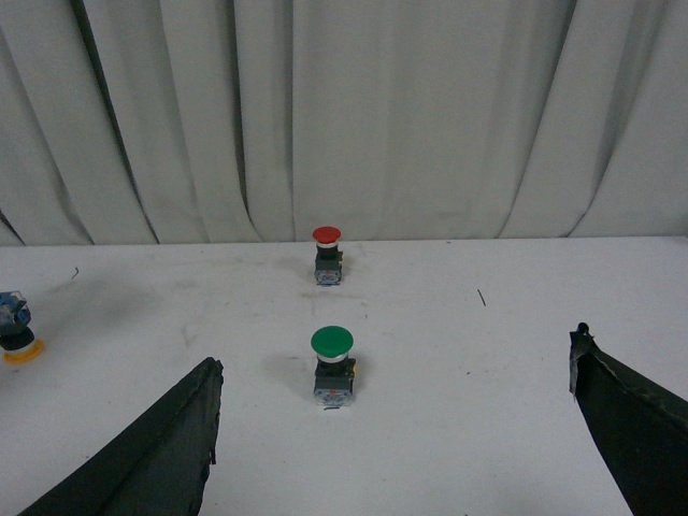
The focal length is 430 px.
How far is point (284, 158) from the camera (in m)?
0.60
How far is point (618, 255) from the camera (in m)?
0.65
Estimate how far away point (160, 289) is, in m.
0.59
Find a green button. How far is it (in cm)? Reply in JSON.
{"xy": [332, 364], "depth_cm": 38.3}
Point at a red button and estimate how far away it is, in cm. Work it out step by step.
Location: (326, 256)
Edges: (327, 226), (329, 285)
Apparent span = √((329 − 327)² + (285 − 226)²) = 59 px
True span ≈ 8.1 cm
Depth = focal length × true span / apparent span = 430 × 8.1 / 59 = 59.0 cm
